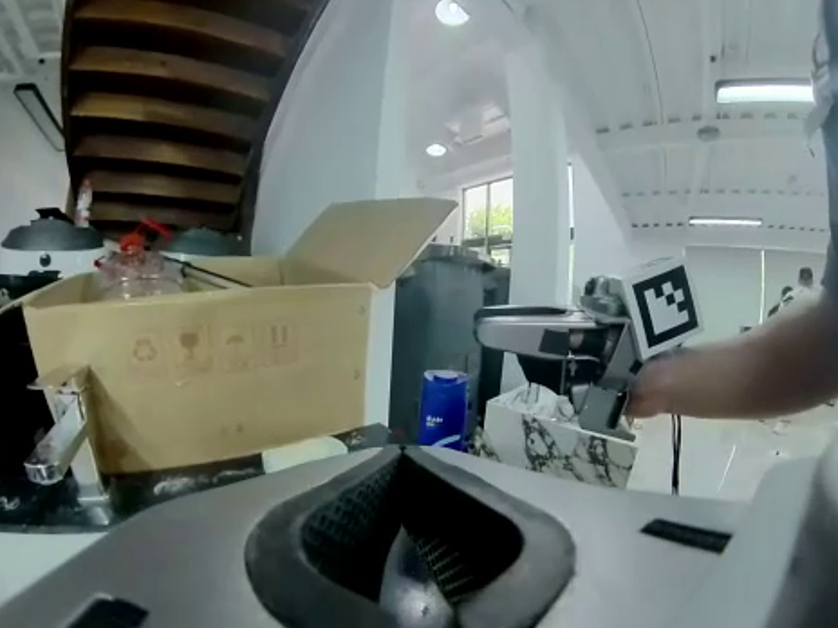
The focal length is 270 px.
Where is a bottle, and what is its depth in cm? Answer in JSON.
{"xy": [445, 408], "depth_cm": 30.0}
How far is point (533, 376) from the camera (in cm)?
26.0
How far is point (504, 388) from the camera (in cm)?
136.6
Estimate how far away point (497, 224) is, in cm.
637.0
